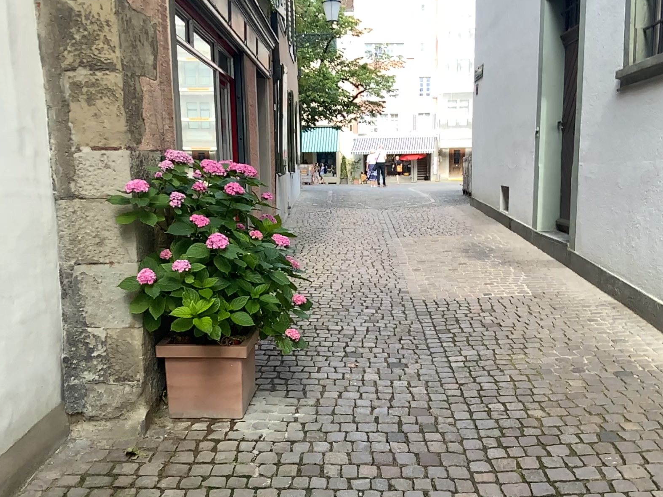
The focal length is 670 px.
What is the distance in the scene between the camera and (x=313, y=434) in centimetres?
321

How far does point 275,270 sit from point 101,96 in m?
1.13

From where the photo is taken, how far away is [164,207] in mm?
3145

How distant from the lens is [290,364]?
4112 mm

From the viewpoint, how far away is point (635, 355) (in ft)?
13.5

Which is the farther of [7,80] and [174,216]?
[174,216]

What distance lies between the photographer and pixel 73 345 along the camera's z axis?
3151mm

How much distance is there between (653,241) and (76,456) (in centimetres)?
396

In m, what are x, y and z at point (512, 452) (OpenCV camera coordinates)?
(0.81, 0.92, 2.99)

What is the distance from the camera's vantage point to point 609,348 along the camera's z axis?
4262 millimetres

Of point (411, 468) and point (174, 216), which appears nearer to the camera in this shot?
point (411, 468)

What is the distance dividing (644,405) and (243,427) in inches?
80.1

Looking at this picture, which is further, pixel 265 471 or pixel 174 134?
pixel 174 134

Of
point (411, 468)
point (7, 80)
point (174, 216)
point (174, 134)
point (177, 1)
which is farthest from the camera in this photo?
point (177, 1)

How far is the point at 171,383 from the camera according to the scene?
3407 mm

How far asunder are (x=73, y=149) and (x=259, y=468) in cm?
162

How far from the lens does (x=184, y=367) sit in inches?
135

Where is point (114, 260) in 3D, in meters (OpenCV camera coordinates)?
(-1.00, 0.06, 3.13)

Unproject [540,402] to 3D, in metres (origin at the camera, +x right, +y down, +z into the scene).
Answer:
(1.10, 0.81, 3.50)

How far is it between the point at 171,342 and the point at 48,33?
1541 mm

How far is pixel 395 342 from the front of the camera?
4594 mm

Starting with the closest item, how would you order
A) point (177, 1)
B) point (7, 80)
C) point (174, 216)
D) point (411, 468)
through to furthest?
point (7, 80), point (411, 468), point (174, 216), point (177, 1)

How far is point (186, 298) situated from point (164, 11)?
1.58 metres
